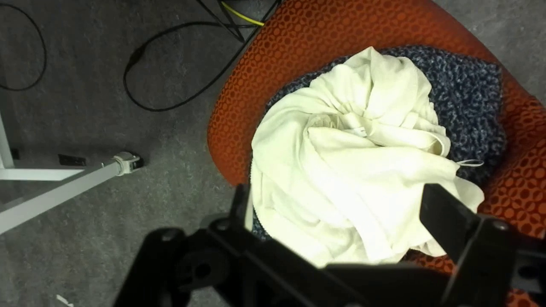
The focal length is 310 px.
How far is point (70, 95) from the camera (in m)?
1.25
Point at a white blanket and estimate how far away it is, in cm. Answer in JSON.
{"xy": [351, 143], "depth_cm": 41.9}
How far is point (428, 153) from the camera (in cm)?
42.7
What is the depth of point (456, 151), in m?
0.47
